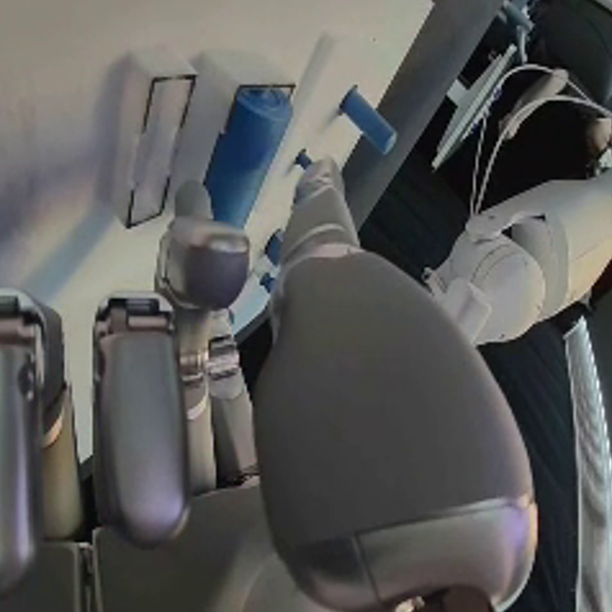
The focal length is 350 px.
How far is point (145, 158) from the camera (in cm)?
12.1
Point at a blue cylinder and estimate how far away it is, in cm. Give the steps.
Position in the image: (248, 153)
Edges: (220, 139), (272, 160)
Apparent span = sqrt((272 - 220)^2 + (160 - 139)^2) = 56 px
Actual span: about 2.4 cm
Depth = focal length * actual span / apparent span = 350 * 2.4 / 56 = 15.0 cm
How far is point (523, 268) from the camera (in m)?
0.286
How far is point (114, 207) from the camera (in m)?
0.137
